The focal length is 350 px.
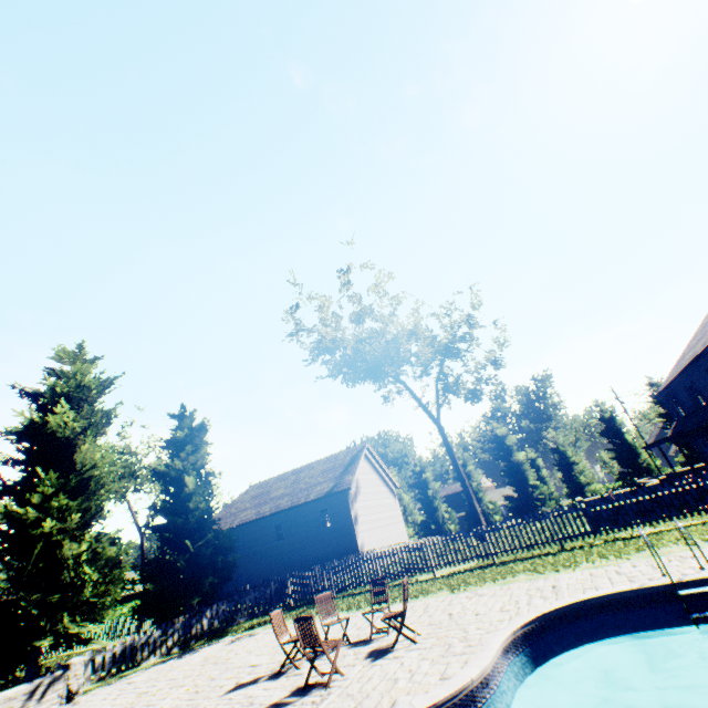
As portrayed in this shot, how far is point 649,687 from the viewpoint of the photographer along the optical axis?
6.49 m

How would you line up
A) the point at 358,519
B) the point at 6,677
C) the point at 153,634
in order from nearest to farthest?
the point at 6,677
the point at 153,634
the point at 358,519

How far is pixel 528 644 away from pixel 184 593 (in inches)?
693

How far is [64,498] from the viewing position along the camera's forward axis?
44.7 ft

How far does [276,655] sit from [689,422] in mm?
30842

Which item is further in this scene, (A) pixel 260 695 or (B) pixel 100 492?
(B) pixel 100 492

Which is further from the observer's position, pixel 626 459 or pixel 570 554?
pixel 626 459

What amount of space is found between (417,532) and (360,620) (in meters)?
57.7

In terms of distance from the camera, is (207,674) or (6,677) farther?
(6,677)

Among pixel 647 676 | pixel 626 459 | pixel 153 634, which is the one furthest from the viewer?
pixel 626 459

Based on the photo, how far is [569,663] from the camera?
6.71m

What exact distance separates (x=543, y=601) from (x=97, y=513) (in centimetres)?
1667

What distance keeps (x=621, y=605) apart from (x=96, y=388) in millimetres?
21560

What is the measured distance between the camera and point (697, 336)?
2550 cm

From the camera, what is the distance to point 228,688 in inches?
301

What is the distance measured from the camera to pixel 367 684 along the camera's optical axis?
594 cm

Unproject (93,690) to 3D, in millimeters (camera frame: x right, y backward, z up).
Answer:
(-8239, -11195, -10653)

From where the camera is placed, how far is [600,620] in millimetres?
7020

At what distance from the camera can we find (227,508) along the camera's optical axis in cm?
3856

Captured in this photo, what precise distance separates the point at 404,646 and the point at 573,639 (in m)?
3.30

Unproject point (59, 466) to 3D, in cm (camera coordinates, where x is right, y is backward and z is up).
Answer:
(-1284, -1542, -489)

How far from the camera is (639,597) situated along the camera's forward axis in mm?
6938

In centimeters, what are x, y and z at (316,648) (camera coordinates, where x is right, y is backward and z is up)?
(-71, -677, -564)
